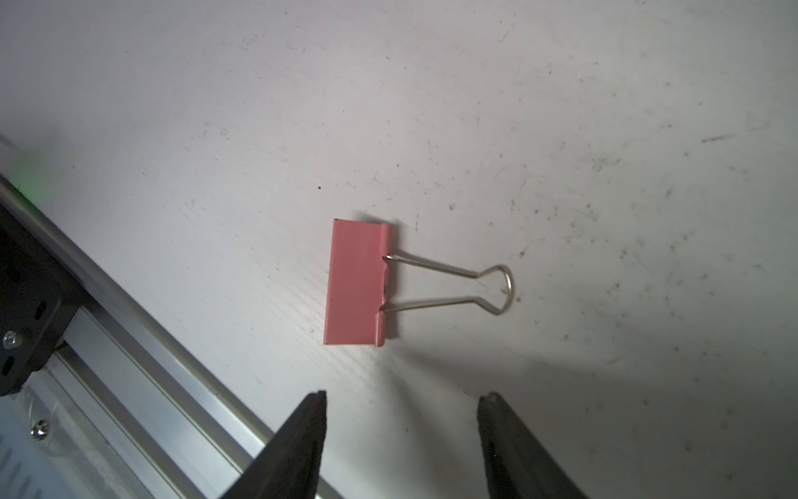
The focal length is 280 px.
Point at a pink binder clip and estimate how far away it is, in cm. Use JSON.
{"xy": [361, 253], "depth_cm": 12.5}
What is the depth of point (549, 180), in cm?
12.6
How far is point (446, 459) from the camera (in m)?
0.120
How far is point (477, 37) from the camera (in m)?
0.141
